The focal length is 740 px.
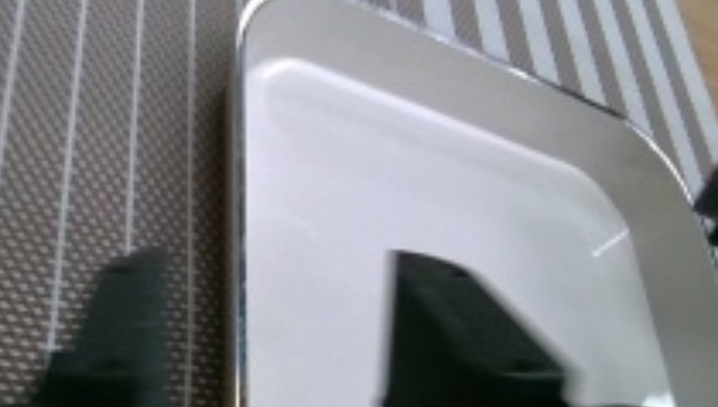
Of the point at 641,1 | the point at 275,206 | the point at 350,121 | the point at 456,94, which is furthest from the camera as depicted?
the point at 641,1

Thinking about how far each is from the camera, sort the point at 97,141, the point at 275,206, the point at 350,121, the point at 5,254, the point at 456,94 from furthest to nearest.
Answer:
the point at 456,94
the point at 350,121
the point at 275,206
the point at 97,141
the point at 5,254

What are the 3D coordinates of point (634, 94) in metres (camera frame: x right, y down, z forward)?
(0.095, -0.038, 0.290)

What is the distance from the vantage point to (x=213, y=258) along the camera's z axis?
0.476 feet

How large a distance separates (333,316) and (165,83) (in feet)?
0.201

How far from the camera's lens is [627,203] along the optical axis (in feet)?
0.786

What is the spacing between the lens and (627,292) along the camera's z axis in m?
0.227

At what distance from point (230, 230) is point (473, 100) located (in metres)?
0.101

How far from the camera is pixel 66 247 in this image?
0.414 feet

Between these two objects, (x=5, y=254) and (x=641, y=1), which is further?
(x=641, y=1)

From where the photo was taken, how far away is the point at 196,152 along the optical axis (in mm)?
155

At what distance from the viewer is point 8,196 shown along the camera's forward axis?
4.88 inches

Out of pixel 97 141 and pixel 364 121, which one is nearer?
pixel 97 141

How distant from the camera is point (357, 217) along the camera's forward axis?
0.175 metres

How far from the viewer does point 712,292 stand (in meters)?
0.218

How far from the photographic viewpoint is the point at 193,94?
0.161 m

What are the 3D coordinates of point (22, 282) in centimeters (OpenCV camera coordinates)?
(-5.7, 1.3, 11.8)

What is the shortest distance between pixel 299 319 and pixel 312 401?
17mm

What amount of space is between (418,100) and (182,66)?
6.9cm

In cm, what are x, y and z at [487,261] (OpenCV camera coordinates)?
(3.1, 1.5, 19.6)

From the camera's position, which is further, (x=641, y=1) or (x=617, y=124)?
(x=641, y=1)

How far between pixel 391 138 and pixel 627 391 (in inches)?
3.59

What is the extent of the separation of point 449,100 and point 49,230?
12.0cm
